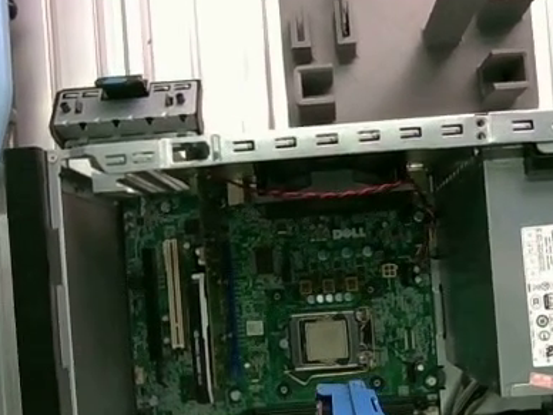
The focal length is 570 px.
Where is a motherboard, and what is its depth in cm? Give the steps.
Pixel: (264, 300)
Endpoints: (133, 354), (435, 333)
Span in the image = √((435 − 133)² + (354 − 333)²) = 303 px
True span ≈ 24.1 cm
Distance = focal length × true span ÷ span in the image = 570 × 24.1 ÷ 303 = 45.3 cm
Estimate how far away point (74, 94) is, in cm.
34.3
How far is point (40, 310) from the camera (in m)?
0.297
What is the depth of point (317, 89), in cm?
44.6
